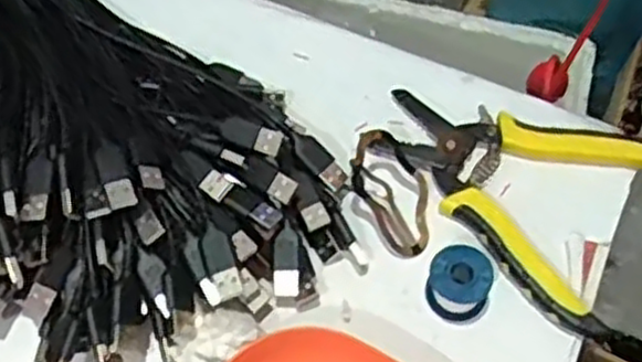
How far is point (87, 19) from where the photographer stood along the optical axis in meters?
0.466

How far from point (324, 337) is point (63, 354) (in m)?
0.114

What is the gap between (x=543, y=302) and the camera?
41.0 centimetres

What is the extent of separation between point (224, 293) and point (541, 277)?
0.156m

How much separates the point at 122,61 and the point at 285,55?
0.096m

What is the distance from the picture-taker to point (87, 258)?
0.393m

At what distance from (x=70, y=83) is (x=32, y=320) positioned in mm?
119

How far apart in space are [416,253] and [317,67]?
13.2cm

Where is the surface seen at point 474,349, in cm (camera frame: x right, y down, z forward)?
(7.5, 8.2, 40.8)

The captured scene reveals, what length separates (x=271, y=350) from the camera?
0.378m

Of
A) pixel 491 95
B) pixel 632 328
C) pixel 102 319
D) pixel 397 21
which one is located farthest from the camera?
pixel 397 21

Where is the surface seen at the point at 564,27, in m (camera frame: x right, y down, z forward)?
(0.257, -0.163, 0.876)

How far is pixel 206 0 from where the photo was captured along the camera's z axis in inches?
20.09

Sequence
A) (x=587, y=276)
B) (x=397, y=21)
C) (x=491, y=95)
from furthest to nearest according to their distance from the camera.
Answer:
1. (x=397, y=21)
2. (x=491, y=95)
3. (x=587, y=276)

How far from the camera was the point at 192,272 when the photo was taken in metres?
0.390

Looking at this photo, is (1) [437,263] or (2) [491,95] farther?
(2) [491,95]

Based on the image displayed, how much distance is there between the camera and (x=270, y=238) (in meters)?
0.419

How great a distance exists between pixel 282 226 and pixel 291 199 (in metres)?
0.014

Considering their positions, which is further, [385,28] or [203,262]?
[385,28]

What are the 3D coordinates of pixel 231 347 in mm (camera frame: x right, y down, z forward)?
(-40, 74, 378)

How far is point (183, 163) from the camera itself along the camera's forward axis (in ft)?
1.348

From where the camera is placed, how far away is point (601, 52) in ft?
2.957

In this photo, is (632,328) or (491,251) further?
(632,328)
